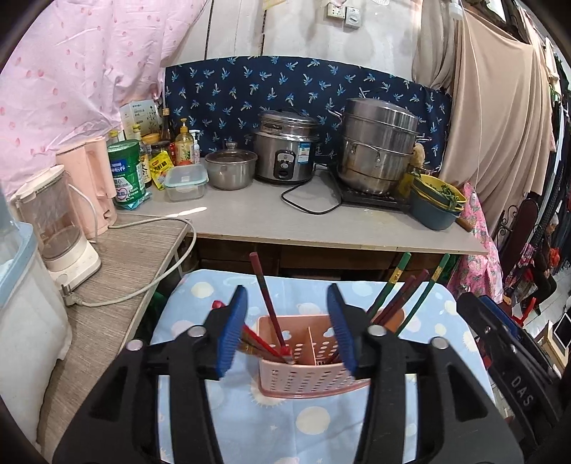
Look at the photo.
| distance camera to point (x=322, y=369) | 189 millimetres. |
| farther one between point (x=233, y=232) and the pink perforated holder at (x=307, y=375) | Point (x=233, y=232). |
| farther from viewpoint point (x=108, y=263) vs point (x=256, y=186) | Point (x=256, y=186). |
| estimated depth of point (x=102, y=195) | 385 millimetres. |
| measured depth of point (x=103, y=178) | 363 millimetres. |
| spatial distance the pink perforated holder at (x=307, y=375) to point (x=233, y=232) | 403 millimetres. |
| camera range to point (x=249, y=188) | 770 millimetres. |
